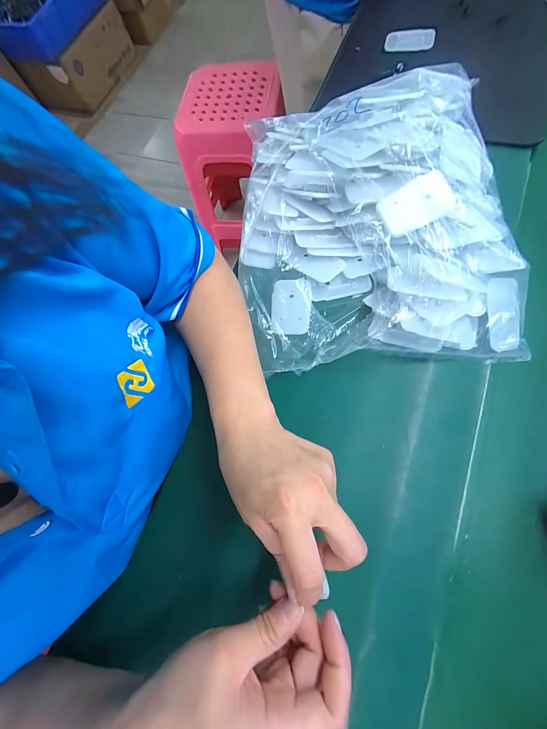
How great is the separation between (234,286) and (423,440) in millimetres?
238

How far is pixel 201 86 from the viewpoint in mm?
840

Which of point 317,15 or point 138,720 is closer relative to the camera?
point 138,720

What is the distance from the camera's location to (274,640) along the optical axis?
0.18 metres

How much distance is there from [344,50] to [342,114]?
29.8cm

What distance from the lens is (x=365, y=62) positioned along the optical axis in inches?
17.86

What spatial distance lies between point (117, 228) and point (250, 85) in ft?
3.13

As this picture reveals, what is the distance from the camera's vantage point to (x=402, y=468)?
0.26 m

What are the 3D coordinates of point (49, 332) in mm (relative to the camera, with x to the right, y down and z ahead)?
(-113, -16, 144)

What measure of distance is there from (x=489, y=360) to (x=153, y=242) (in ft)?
1.03

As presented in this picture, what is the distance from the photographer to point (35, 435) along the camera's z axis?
120 mm

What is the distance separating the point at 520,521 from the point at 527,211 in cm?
34.8

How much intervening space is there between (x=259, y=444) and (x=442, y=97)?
1.257 ft

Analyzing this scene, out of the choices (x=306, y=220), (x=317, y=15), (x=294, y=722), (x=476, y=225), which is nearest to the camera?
(x=294, y=722)

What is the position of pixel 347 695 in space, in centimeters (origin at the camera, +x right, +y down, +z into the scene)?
(4.0, 18.0, 15.6)

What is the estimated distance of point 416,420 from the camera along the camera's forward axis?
274mm

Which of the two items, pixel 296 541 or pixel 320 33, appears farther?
pixel 320 33

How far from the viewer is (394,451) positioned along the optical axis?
27.0cm

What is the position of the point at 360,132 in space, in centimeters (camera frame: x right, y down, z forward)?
(8.8, -23.5, 29.1)

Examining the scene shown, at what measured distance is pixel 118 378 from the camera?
174 mm

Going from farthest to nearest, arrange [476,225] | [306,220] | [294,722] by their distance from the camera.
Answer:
[306,220] → [476,225] → [294,722]

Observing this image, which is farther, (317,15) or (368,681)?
(317,15)

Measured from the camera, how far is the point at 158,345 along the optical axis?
8.80 inches
